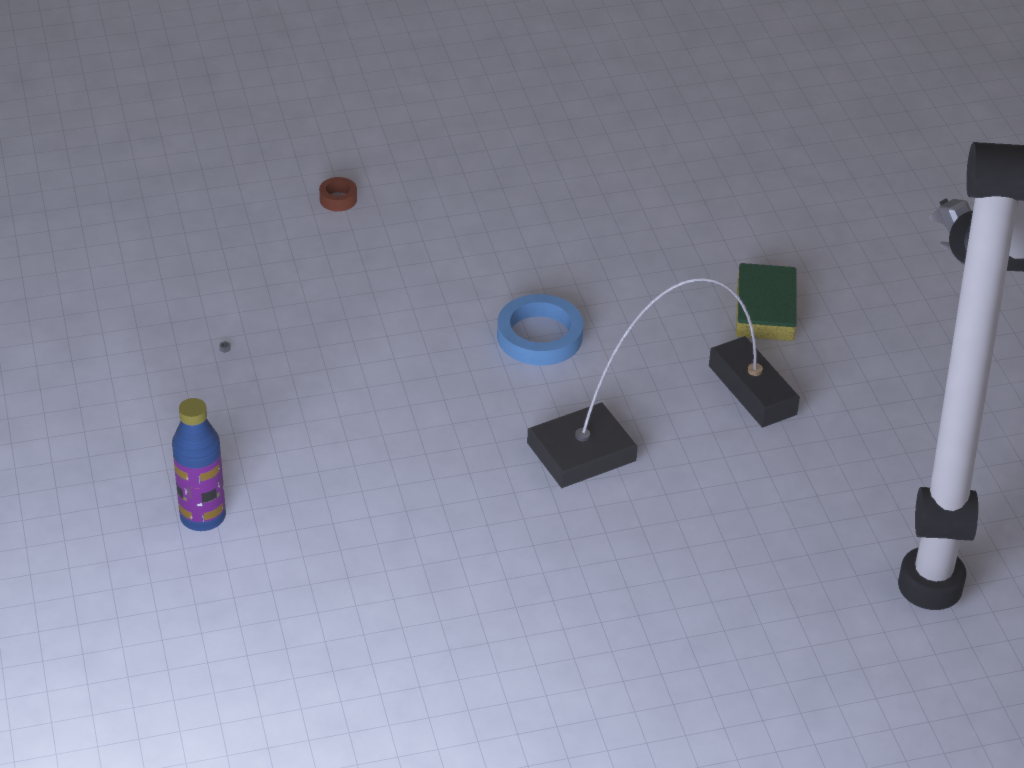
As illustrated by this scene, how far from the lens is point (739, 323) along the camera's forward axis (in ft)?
9.40

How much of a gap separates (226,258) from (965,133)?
1.05 m

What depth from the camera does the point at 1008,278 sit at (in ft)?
9.77

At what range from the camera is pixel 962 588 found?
255.0cm

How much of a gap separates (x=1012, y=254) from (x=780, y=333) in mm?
463

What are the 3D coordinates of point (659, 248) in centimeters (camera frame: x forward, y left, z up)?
(300.4, -19.3, 17.7)

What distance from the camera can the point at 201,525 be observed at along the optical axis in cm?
260.8

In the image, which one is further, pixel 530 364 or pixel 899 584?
pixel 530 364

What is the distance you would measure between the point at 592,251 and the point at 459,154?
269 mm

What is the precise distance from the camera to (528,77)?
10.752 ft

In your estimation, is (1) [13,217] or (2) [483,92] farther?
(2) [483,92]

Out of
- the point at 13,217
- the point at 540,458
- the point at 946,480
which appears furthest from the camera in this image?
the point at 13,217

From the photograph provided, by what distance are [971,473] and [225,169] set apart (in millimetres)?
1158

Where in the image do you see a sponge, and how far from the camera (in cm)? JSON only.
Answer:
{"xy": [767, 301], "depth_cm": 288.7}

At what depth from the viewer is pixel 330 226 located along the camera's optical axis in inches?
118.92

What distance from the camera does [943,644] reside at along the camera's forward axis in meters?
2.52

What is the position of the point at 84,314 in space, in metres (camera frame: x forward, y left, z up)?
(2.881, 0.536, 0.087)

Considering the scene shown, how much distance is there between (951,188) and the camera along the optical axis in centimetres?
311.3
